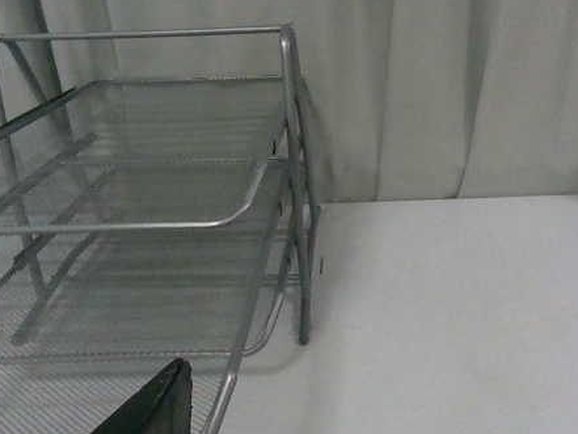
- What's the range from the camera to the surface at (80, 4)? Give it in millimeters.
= 633
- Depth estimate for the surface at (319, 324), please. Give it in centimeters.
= 51.8
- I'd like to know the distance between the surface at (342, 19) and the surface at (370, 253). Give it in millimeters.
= 279
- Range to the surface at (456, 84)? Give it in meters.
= 0.643
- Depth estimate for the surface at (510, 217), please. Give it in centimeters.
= 67.7
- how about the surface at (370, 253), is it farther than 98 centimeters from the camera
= No.
